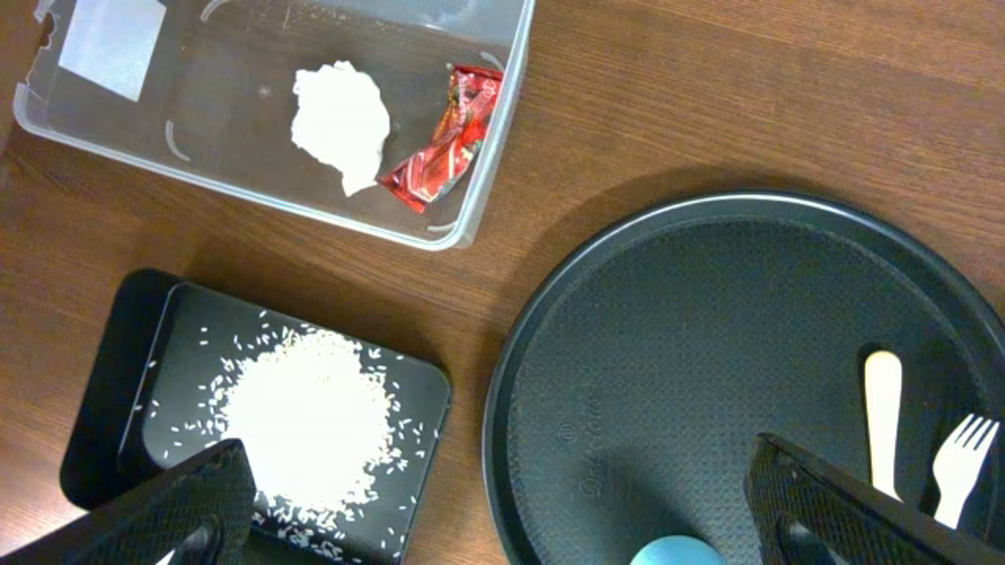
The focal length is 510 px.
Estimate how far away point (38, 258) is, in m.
0.446
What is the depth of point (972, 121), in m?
0.363
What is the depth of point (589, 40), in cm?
40.0
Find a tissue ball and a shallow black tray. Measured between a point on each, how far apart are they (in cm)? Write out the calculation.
Tissue ball: pixel (341, 123), depth ≈ 38.8 cm
Shallow black tray: pixel (143, 306), depth ≈ 40.7 cm
Difference in the image plane ≈ 21.8 cm
Depth difference = 40.7 − 38.8 = 1.9 cm
Total distance = √(difference in the image plane² + depth difference²) = √(21.8² + 1.9²) = 21.9 cm
